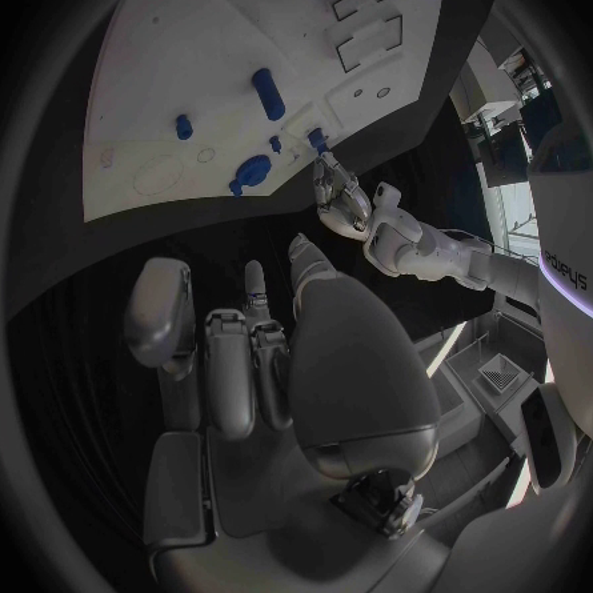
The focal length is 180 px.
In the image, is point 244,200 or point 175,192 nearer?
point 175,192

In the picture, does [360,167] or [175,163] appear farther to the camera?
[360,167]

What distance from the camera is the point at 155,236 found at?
28.0 centimetres

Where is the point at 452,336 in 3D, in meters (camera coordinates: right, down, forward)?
(1.636, 0.331, 1.432)

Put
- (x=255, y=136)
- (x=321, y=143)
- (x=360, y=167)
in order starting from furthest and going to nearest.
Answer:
(x=360, y=167)
(x=321, y=143)
(x=255, y=136)

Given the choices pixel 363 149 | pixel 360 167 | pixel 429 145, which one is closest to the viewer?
pixel 363 149

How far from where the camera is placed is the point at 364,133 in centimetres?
31.8

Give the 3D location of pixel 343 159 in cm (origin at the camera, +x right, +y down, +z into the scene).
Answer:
(12.8, -30.4, 42.9)

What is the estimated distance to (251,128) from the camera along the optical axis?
0.595 ft

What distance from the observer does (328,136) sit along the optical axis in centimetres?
26.8

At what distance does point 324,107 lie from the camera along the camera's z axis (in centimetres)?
19.4

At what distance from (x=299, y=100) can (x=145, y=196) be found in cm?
22.0

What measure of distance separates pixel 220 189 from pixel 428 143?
1435 millimetres

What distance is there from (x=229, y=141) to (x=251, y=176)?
3.50 inches

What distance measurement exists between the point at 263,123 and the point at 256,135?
0.021 m

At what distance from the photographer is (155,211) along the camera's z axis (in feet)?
0.707

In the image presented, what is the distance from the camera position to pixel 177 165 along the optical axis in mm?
169

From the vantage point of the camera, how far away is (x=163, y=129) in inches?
3.98

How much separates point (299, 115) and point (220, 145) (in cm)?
10.8

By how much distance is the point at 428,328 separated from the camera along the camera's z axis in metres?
1.199

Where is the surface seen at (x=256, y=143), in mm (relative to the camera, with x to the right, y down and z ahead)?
(-57, -176, 217)

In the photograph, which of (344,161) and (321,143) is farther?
(344,161)

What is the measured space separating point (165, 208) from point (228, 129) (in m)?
0.158
